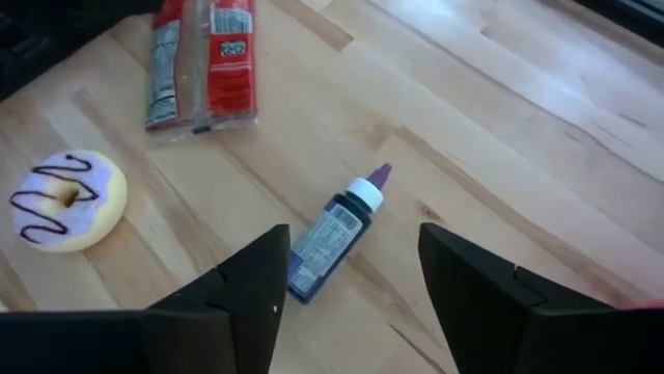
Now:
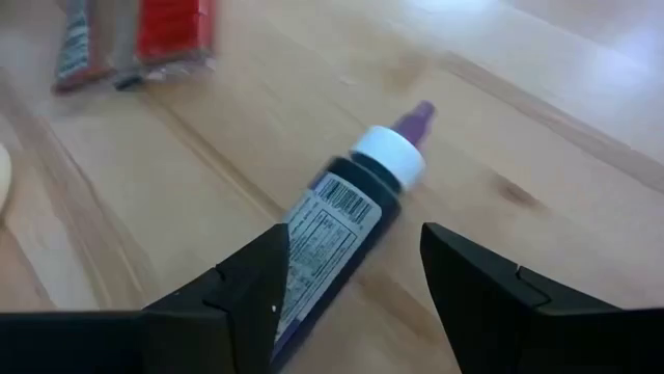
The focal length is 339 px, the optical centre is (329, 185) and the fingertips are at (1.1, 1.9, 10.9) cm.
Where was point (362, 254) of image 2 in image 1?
[351, 245]
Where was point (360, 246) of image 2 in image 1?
[351, 241]
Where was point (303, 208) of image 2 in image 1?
[325, 221]
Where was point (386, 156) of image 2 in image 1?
[364, 195]
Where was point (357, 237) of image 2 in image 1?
[350, 236]
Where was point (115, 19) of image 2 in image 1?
[193, 86]
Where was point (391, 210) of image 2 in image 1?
[366, 223]
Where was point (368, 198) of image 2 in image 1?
[356, 217]
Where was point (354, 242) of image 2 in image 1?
[349, 239]
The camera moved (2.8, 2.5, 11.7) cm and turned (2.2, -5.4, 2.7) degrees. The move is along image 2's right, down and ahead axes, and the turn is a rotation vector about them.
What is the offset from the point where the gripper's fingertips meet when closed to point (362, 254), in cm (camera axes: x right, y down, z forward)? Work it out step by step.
Match in image 1: (351, 245)
Lens distortion: small
Without the rotation = (351, 245) rotated by (-2.2, 5.4, -2.7) degrees = (387, 257)
Parallax in x = 387 - 362 = 25 px
Pixels from centre = 387 - 329 = 58 px
Depth = (focal length * move right - pixels from centre * move ahead) / parallax = (339 * 2.8 - 58 * 11.7) / 25 = (949.2 - 678.6) / 25 = 270.6 / 25 = 10.8 cm
Right of the camera = (x - centre x) * depth / focal length = (362 - 329) * 10.8 / 339 = 1.1 cm
Down from the camera = (y - centre y) * depth / focal length = (254 - 185) * 10.8 / 339 = 2.2 cm
Offset = (right, down, depth) - fingertips = (1.1, 2.2, 10.8) - (1.1, 1.9, 10.9) = (0.0, 0.3, -0.1) cm
Between the fingers? yes
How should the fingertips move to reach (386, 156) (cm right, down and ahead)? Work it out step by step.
Match in image 1: (364, 195)
Lens distortion: small
Without the rotation = (364, 195) rotated by (-2.2, 5.4, -2.7) degrees = (398, 206)
Parallax in y = 206 - 156 = 50 px
Pixels from centre = 206 - 185 = 21 px
Depth = (focal length * move down - pixels from centre * move ahead) / parallax = (339 * 2.5 - 21 * 11.7) / 50 = (847.5 - 245.7) / 50 = 601.8 / 50 = 12.0 cm
Right of the camera = (x - centre x) * depth / focal length = (386 - 329) * 12.0 / 339 = 2.0 cm
Down from the camera = (y - centre y) * depth / focal length = (156 - 185) * 12.0 / 339 = -1.0 cm
Offset = (right, down, depth) - fingertips = (2.0, -1.0, 12.0) - (1.1, 1.9, 10.9) = (0.9, -2.9, 1.1) cm
Between the fingers? no
